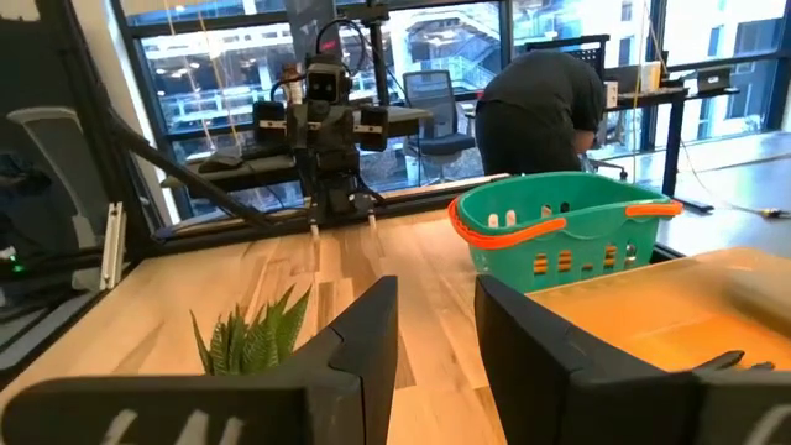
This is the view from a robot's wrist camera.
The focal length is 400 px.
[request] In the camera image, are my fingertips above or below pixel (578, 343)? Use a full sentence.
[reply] In the camera image, the fingertips are above pixel (578, 343).
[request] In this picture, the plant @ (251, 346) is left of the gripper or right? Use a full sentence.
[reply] Relative to the gripper, the plant @ (251, 346) is on the left.
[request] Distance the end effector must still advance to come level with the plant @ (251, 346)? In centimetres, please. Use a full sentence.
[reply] The along-axis distance from the fingertips to the plant @ (251, 346) works out to 10.4 centimetres.
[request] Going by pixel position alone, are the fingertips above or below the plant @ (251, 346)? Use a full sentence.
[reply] In the picture, the fingertips are above the plant @ (251, 346).
